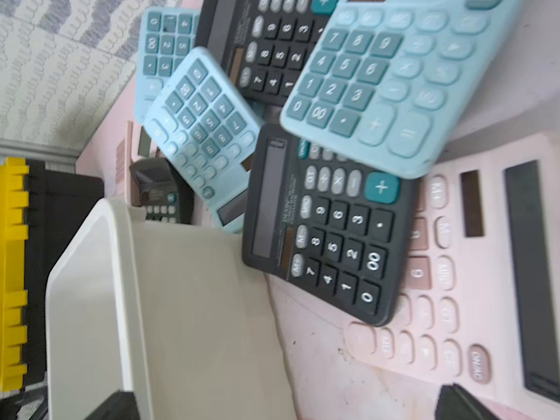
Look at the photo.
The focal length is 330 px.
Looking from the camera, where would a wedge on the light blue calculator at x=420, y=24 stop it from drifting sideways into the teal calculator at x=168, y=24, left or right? Left
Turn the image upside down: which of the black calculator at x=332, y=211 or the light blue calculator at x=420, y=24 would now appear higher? The black calculator
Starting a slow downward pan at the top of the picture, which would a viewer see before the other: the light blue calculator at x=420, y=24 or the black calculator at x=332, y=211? The light blue calculator
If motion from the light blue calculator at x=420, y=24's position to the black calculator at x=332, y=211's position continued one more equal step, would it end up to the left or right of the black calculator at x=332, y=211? Left
